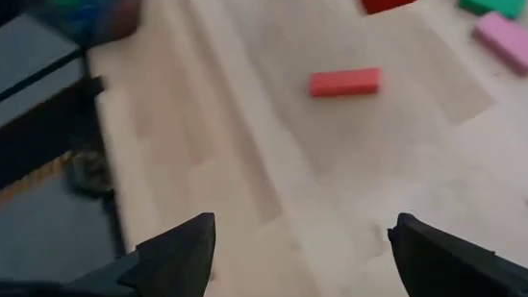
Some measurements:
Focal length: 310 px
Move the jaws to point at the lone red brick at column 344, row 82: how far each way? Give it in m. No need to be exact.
0.06 to the right / 0.03 up

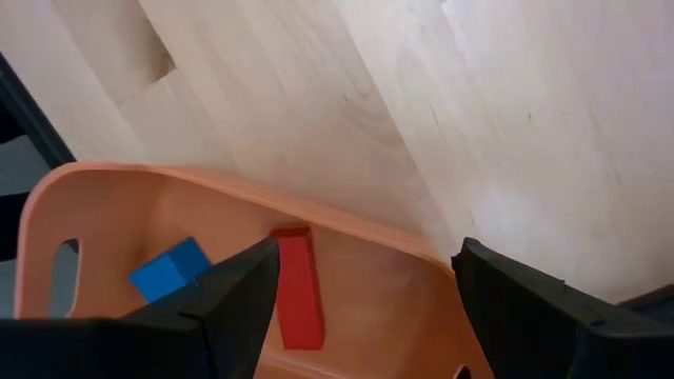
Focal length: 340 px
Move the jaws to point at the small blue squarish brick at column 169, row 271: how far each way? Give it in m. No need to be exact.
0.11 to the left / 0.05 down

